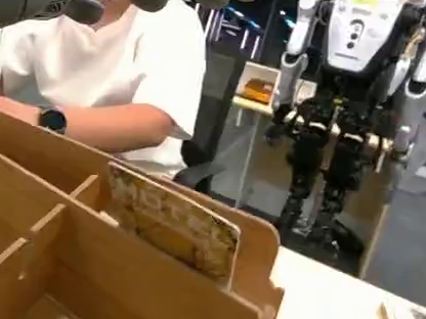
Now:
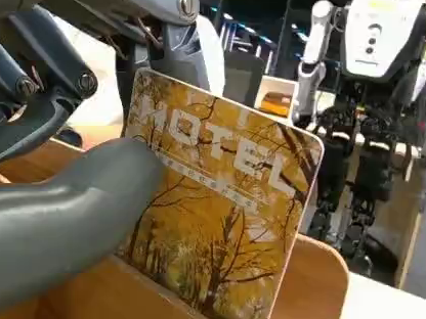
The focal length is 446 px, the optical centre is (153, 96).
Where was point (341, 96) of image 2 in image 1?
[320, 88]
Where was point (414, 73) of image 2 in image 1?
[391, 69]
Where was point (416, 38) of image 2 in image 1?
[395, 36]
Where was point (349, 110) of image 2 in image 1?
[327, 102]
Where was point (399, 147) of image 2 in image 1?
[372, 140]
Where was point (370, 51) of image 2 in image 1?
[351, 46]
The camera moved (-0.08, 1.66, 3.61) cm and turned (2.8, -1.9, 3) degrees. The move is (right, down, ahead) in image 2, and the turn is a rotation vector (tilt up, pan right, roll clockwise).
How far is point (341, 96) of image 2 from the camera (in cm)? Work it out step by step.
In image 1: (320, 88)
Lens distortion: small
Corrected for the turn = (320, 88) rotated by (-2.8, 1.9, -3) degrees = (337, 101)
Disparity in y = 101 - 96 = 5 px, too small to triangulate
Depth by eye ≈ 199.3 cm
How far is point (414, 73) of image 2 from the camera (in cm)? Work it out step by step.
In image 1: (391, 69)
Lens distortion: small
Corrected for the turn = (391, 69) rotated by (-2.8, 1.9, -3) degrees = (409, 78)
Disparity in x = 409 - 414 = -5 px, too small to triangulate
Depth by eye ≈ 173.4 cm
